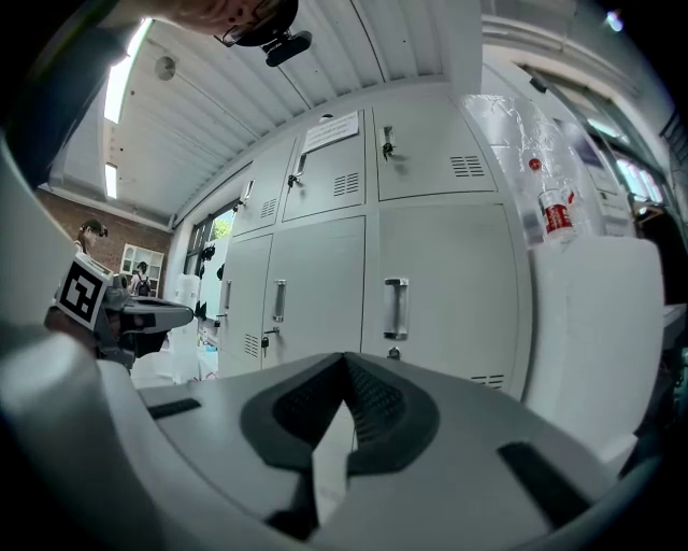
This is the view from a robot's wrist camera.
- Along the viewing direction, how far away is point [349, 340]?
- 12.3 in
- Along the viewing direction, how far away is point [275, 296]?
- 16.3 in
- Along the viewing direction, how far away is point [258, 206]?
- 21.3 in
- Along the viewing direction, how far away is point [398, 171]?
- 13.2 in
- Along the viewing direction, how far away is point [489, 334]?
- 8.3 in
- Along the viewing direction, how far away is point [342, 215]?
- 14.7 in
